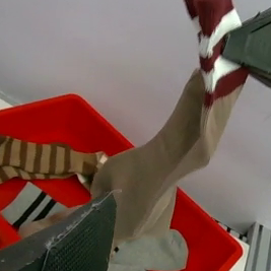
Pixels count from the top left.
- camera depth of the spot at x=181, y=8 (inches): 26.8
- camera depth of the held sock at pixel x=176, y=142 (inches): 9.6
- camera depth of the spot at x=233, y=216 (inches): 33.0
